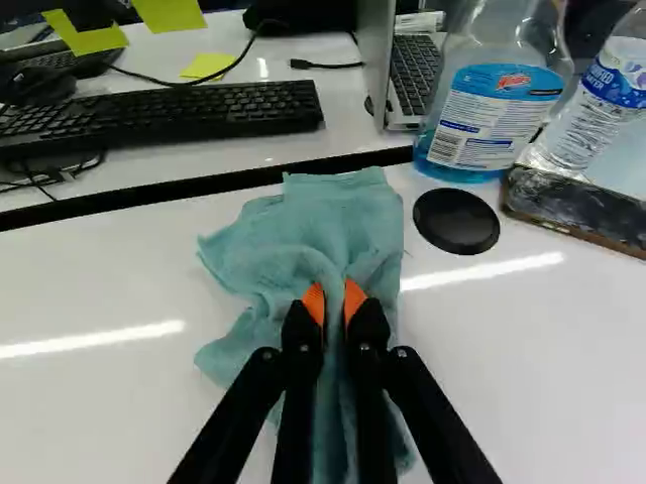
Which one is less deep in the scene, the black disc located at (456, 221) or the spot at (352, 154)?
The black disc located at (456, 221).
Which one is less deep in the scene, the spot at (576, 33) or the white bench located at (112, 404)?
The white bench located at (112, 404).
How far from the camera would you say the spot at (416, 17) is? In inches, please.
Approx. 18.2 in.
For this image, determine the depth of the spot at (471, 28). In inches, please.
Approx. 7.4 in.
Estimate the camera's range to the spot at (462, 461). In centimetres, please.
Approx. 7.9 cm.
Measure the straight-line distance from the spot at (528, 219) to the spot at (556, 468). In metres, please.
Approx. 0.214 m.
